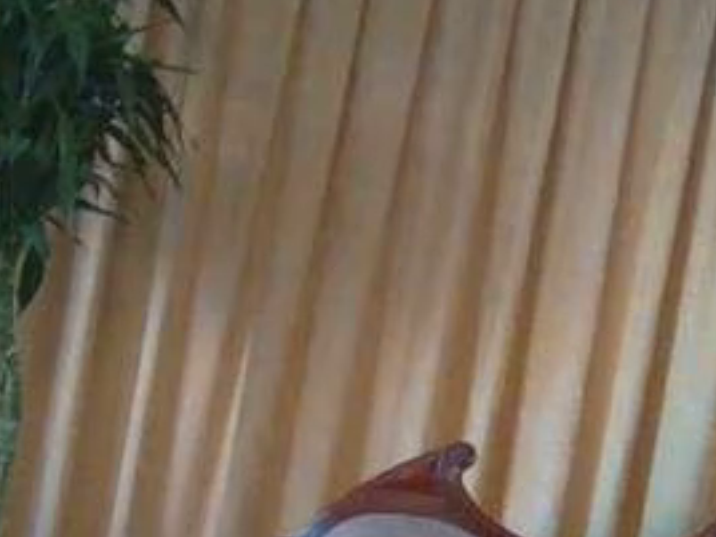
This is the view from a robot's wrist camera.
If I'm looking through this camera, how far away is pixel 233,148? 277.7 centimeters.
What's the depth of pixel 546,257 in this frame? 263.9 centimeters.
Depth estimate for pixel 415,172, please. 270.8 centimeters.
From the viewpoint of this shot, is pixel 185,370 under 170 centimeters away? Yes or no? No.
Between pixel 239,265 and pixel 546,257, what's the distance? 78.3 centimeters.
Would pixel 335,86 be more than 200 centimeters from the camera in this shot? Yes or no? Yes.
